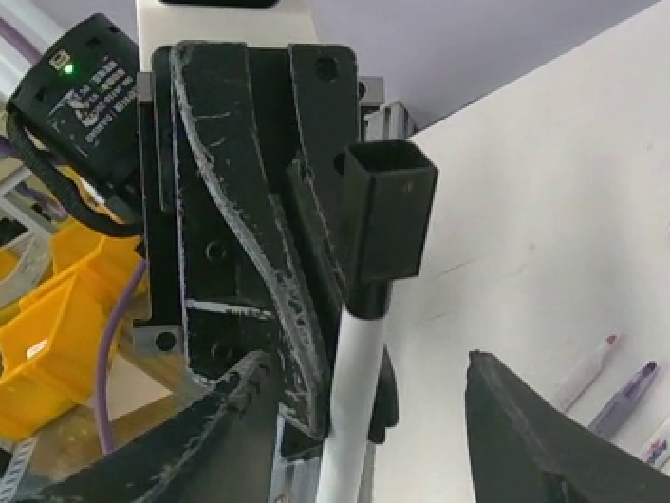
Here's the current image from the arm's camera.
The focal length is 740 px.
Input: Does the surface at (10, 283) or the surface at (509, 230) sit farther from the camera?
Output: The surface at (10, 283)
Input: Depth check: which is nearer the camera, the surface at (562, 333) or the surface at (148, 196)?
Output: The surface at (148, 196)
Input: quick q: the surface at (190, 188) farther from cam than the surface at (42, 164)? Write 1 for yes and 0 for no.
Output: 0
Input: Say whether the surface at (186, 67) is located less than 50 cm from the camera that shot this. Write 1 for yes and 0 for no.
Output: 1
